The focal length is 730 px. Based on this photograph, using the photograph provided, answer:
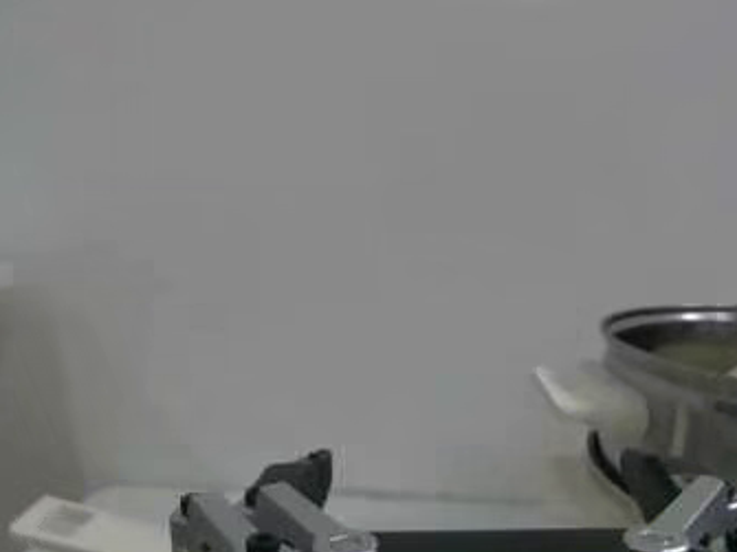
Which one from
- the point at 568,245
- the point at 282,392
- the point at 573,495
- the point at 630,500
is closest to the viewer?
the point at 630,500

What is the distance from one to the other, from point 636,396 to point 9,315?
609 millimetres

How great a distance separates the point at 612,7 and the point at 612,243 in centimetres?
20.7

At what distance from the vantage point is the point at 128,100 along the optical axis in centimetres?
68.1

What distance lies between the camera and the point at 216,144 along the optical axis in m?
0.677

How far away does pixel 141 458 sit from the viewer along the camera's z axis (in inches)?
28.66

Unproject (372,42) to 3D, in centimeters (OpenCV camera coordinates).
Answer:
(0.6, -20.6, 64.8)

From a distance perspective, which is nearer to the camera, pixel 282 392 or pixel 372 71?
pixel 372 71

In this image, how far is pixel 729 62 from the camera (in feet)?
2.008

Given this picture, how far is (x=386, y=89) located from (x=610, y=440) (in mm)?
403

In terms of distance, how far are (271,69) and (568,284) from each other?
13.08 inches

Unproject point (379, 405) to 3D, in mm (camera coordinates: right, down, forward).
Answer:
(12, 124, 694)

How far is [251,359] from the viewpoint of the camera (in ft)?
2.302

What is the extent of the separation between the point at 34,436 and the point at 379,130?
449 mm

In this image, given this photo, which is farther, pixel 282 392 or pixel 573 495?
pixel 282 392

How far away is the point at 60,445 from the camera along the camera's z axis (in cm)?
73.5

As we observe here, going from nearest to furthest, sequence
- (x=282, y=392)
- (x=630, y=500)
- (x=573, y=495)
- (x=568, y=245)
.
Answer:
1. (x=630, y=500)
2. (x=573, y=495)
3. (x=568, y=245)
4. (x=282, y=392)

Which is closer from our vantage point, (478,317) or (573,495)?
(573,495)

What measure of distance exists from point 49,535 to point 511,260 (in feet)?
1.385

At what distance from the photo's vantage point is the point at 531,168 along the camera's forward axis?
645 millimetres

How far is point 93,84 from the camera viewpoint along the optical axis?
2.241ft

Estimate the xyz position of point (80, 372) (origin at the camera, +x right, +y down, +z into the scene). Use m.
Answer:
(-0.275, 0.093, 0.722)

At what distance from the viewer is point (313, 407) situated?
70.1 cm
